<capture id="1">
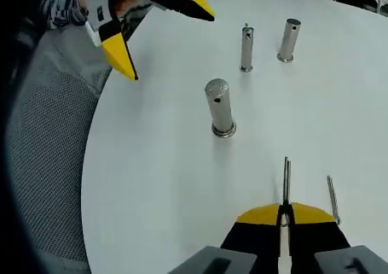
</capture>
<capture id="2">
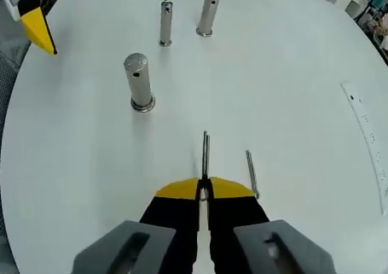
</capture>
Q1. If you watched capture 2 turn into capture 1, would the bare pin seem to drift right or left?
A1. right

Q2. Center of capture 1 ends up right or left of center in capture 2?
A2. left

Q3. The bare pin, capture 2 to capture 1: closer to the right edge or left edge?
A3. right edge

